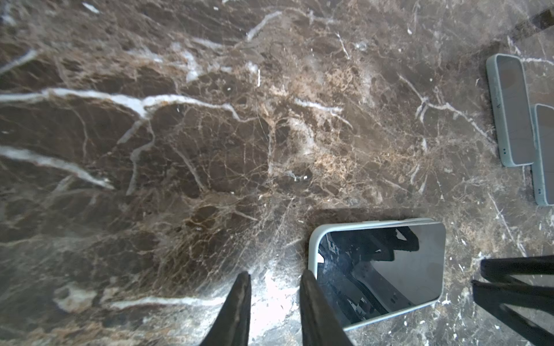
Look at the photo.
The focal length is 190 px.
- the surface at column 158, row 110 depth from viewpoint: 12.1 centimeters
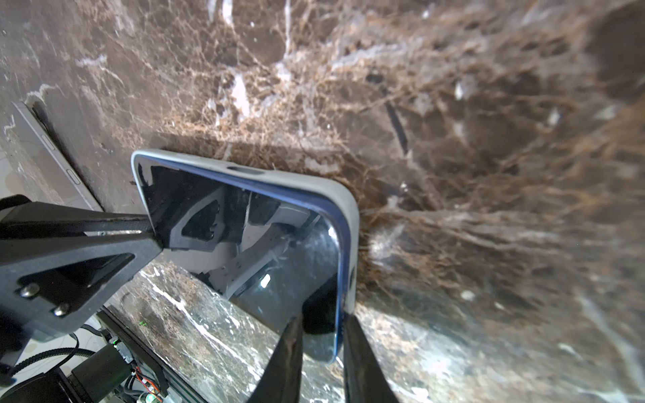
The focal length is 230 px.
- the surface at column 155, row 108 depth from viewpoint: 13.1 centimeters
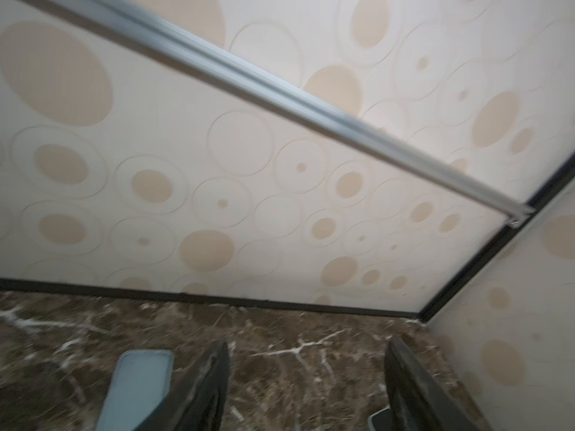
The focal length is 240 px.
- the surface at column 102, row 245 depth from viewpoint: 44.9 centimeters
